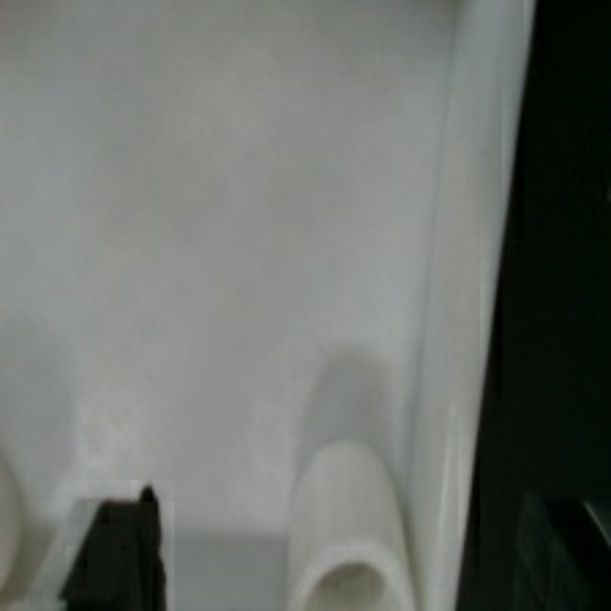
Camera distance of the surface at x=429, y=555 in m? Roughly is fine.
It's 0.11m away.

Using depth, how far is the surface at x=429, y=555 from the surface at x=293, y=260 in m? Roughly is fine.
My estimate is 0.06m.

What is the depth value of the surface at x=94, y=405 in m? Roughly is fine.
Roughly 0.12m.

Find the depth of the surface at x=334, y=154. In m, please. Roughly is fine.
About 0.11m from the camera.

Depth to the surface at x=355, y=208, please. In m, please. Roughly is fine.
Looks like 0.12m.

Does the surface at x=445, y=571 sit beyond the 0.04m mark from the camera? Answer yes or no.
Yes

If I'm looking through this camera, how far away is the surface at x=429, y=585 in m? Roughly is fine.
Depth: 0.11m.

